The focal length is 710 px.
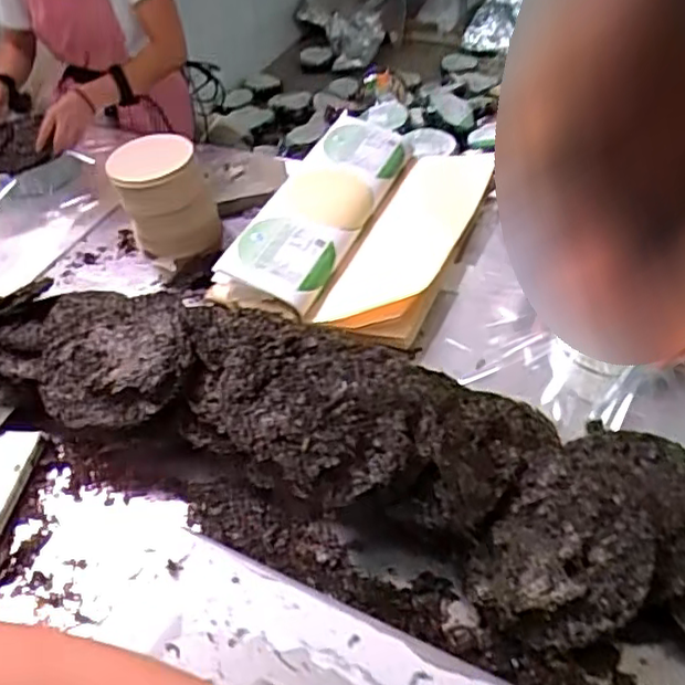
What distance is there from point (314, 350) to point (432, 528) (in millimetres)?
255

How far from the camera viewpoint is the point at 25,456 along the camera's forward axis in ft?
2.970

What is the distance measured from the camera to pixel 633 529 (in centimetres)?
70.2

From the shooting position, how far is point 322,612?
556mm

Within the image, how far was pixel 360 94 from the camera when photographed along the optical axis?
2.137 m

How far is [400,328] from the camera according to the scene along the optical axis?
0.980 meters

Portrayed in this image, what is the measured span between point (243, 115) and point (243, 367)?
171.8cm

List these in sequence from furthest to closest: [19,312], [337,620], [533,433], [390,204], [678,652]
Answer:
1. [390,204]
2. [19,312]
3. [533,433]
4. [678,652]
5. [337,620]

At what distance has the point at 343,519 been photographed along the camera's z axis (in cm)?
75.5

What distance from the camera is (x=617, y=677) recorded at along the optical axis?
26.65 inches

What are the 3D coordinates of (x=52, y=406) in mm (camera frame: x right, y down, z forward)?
(-356, 78, 866)

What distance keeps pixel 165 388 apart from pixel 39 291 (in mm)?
318

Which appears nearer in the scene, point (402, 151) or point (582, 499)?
point (582, 499)

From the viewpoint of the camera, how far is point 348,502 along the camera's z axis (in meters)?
0.742

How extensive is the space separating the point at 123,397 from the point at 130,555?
184mm

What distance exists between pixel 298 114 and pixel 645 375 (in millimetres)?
1708

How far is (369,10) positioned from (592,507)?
8.031 ft

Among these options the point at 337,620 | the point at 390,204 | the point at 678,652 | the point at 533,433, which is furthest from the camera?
the point at 390,204

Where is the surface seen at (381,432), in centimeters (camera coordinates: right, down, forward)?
(4.2, 9.7, 76.0)

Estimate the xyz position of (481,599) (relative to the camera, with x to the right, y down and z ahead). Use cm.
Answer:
(13.9, 25.8, 71.1)

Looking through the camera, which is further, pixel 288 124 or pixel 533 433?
pixel 288 124

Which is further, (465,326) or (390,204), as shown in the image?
(390,204)

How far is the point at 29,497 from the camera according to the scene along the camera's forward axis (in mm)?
883
